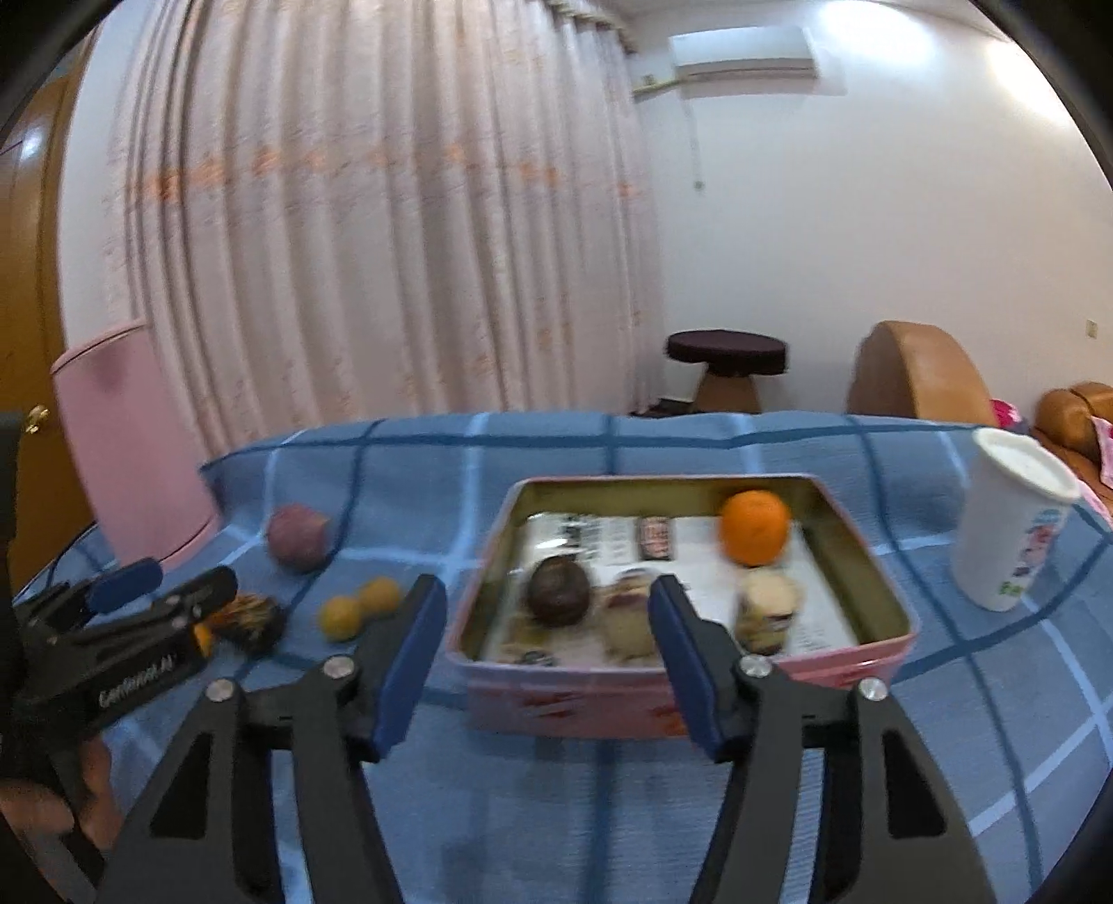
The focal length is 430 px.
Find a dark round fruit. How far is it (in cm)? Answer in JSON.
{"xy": [556, 591], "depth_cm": 21.2}
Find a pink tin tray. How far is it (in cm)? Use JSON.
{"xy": [897, 612], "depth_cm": 13.4}
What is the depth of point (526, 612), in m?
0.23
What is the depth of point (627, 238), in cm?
195.0
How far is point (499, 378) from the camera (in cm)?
144.5
